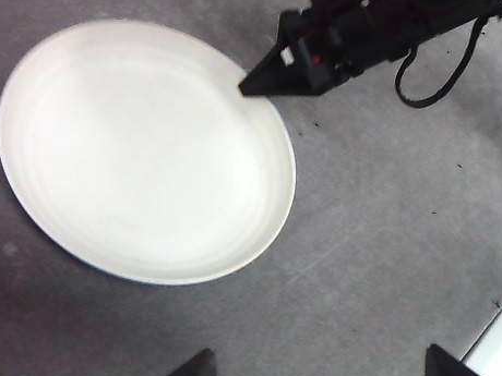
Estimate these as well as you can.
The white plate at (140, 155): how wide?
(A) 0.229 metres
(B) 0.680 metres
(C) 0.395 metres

(A) 0.229 metres

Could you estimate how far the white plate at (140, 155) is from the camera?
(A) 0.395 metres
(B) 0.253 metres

(A) 0.395 metres

